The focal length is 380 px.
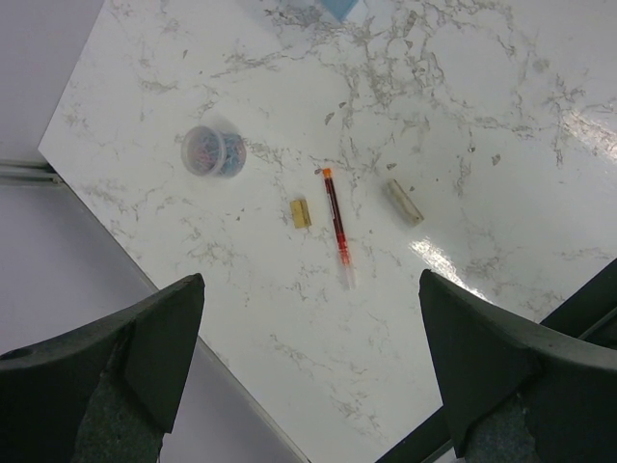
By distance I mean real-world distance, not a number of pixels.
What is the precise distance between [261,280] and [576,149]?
14.44 inches

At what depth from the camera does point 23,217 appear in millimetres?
565

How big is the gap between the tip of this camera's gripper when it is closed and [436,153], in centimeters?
29.3

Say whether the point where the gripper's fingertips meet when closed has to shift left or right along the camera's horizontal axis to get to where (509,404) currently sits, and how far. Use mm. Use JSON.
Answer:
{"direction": "right", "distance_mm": 44}

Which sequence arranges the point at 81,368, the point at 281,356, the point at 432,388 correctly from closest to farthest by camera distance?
the point at 81,368
the point at 432,388
the point at 281,356

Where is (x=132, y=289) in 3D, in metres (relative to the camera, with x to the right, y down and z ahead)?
(-0.282, 0.089, 0.584)

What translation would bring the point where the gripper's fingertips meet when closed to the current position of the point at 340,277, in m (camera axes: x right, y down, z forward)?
(0.033, 0.034, 0.296)

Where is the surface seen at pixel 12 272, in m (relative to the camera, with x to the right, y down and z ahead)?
(-0.392, 0.051, 0.485)

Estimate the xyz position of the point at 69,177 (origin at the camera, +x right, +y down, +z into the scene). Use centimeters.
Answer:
(-39.6, -9.1, 60.6)

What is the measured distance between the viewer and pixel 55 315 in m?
0.477

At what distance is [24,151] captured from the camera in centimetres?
61.8

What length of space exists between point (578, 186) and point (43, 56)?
69.7 centimetres

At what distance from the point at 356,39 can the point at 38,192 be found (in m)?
0.569

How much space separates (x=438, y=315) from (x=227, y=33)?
472mm

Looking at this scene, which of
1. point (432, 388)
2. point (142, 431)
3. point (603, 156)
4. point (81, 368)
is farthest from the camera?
point (432, 388)

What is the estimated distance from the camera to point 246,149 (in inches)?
18.79

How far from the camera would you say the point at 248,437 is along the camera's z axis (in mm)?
505

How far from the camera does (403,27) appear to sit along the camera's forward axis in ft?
1.292

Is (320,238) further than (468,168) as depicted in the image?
Yes

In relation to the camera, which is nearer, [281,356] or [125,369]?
[125,369]

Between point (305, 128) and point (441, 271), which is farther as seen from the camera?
point (305, 128)

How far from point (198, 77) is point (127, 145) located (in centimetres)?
15.4

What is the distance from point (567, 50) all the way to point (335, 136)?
23.3 centimetres

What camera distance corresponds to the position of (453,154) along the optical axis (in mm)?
387

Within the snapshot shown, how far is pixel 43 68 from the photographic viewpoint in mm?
550

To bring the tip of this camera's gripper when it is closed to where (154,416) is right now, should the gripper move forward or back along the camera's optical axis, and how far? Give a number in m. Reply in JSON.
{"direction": "back", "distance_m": 0.047}

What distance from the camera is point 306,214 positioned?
1.457 ft
